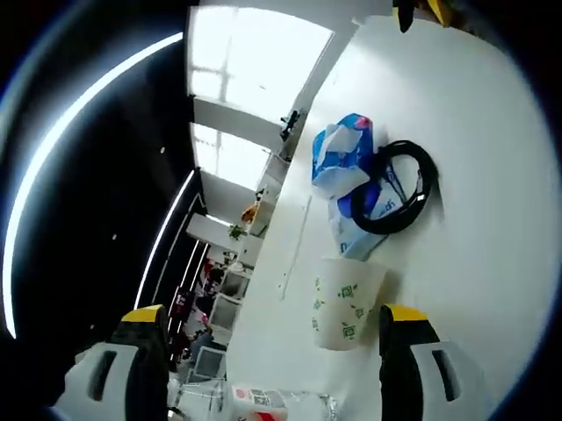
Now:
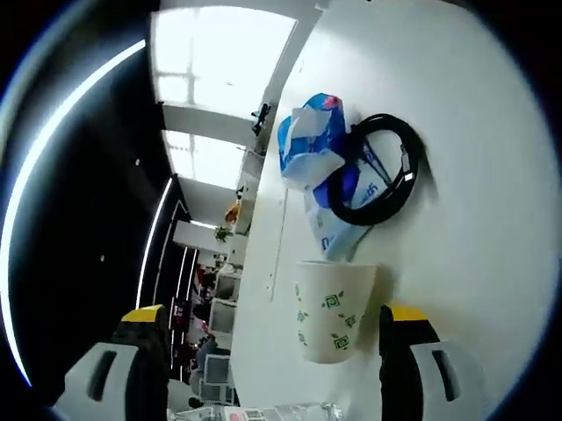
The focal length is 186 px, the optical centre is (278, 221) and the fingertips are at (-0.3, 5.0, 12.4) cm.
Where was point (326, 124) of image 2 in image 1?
[356, 143]
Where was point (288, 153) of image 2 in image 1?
[321, 164]
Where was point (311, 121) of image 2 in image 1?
[344, 138]
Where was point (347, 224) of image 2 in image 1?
[365, 232]
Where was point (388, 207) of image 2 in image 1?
[401, 221]
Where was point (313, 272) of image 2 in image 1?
[334, 265]
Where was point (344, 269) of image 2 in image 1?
[361, 266]
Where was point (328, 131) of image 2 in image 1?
[358, 149]
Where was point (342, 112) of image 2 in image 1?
[372, 134]
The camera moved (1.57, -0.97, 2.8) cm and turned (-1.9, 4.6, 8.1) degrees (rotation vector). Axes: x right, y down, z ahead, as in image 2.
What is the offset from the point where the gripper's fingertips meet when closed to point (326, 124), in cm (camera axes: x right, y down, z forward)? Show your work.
Same point in image 1: (356, 143)
Lens distortion: too large to triangulate
Depth ≈ 21.0 cm
Right of the camera ≈ 6.1 cm
Down from the camera ≈ -12.4 cm
Offset = (right, down, depth) - fingertips = (6.1, -12.4, 21.0) - (-0.3, 5.0, 12.4) = (6.4, -17.4, 8.6) cm
Between the fingers? no
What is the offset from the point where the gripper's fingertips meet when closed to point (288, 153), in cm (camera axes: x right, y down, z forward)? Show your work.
Same point in image 1: (321, 164)
Lens distortion: small
Corrected for the turn = (321, 164) rotated by (1.9, -4.6, -8.1) degrees = (297, 154)
Shift in x = 297 - 288 = 9 px, too small to triangulate
Depth ≈ 22.5 cm
Right of the camera ≈ 1.2 cm
Down from the camera ≈ -8.7 cm
Offset = (right, down, depth) - fingertips = (1.2, -8.7, 22.5) - (-0.3, 5.0, 12.4) = (1.5, -13.7, 10.1) cm
Between the fingers? no
